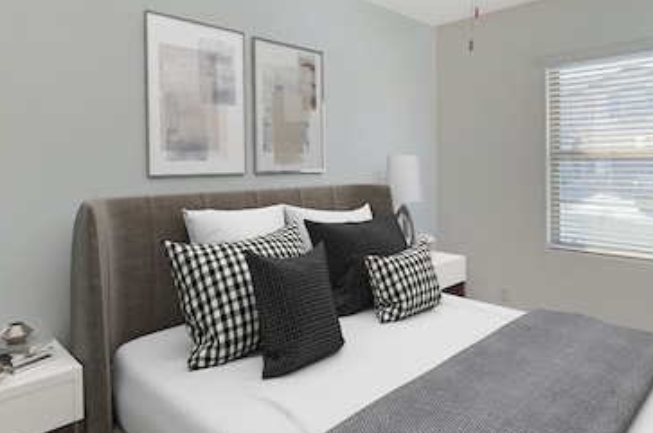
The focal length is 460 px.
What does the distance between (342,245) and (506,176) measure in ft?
5.93

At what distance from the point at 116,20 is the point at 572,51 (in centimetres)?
283

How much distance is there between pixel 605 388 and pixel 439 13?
10.00ft

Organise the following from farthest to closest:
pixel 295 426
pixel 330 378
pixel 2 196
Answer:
pixel 2 196, pixel 330 378, pixel 295 426

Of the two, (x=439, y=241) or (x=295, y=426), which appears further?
(x=439, y=241)

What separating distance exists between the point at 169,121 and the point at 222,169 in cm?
37

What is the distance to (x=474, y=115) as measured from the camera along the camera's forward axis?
145 inches

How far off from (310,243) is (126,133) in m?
1.02

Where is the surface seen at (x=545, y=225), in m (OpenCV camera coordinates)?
(1.66, 0.06, 3.31)

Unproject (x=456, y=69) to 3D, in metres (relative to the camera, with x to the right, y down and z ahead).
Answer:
(1.13, -1.27, 3.76)

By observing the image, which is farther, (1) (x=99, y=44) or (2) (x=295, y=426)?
(1) (x=99, y=44)

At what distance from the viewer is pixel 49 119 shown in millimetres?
2085

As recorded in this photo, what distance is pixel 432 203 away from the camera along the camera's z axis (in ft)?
13.2

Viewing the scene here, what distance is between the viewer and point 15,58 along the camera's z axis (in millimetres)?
1992

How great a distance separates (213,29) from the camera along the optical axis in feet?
8.13

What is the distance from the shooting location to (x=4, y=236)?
2036 mm

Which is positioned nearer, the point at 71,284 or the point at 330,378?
the point at 330,378

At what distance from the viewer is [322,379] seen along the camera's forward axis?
5.45 ft

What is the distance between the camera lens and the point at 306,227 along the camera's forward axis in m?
2.47

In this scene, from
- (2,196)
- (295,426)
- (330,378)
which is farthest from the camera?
(2,196)

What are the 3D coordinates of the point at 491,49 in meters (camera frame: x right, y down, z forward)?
(1.35, -1.36, 3.48)

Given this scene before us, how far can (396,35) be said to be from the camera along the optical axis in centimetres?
352

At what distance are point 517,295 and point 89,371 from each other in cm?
285
